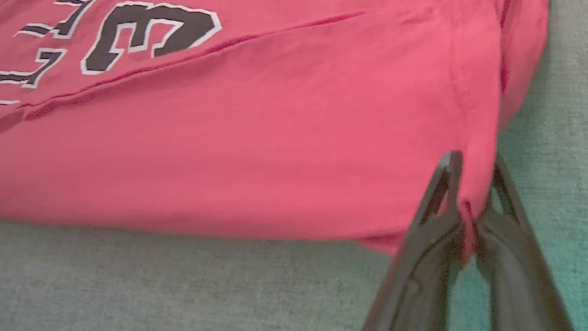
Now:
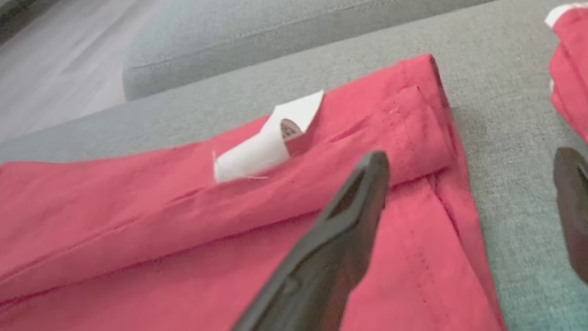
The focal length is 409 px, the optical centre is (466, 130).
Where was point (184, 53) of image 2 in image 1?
out of view
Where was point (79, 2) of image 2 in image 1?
out of view
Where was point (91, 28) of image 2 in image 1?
out of view
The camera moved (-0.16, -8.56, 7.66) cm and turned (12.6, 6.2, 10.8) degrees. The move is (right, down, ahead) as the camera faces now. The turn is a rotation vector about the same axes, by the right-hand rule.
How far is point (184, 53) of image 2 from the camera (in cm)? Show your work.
Match in image 1: out of view, so can't triangulate
Depth by eye ≈ 43.2 cm
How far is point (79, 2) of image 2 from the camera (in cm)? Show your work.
Match in image 1: out of view, so can't triangulate
Depth by eye ≈ 204.0 cm
